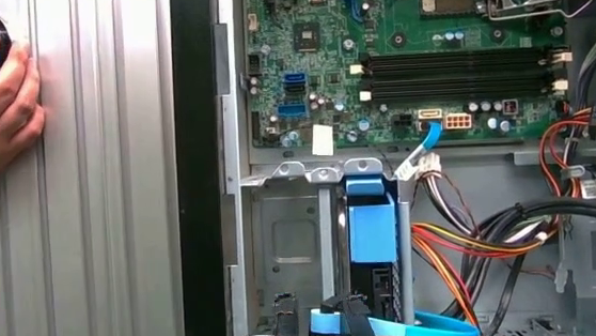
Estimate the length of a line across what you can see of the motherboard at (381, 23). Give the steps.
Actual span ≈ 25.0 cm
Edge pixels: (246, 23), (564, 23)
Span in the image = 564 - 246 = 318 px
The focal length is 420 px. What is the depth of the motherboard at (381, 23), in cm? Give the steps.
Distance = focal length · actual span / span in the image = 420 · 25.0 / 318 = 33.0 cm
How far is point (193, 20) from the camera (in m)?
0.186
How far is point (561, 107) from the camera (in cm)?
31.9
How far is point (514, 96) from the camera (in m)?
0.328
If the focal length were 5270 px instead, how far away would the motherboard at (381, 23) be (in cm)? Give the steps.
Distance = focal length · actual span / span in the image = 5270 · 25.0 / 318 = 414.3 cm
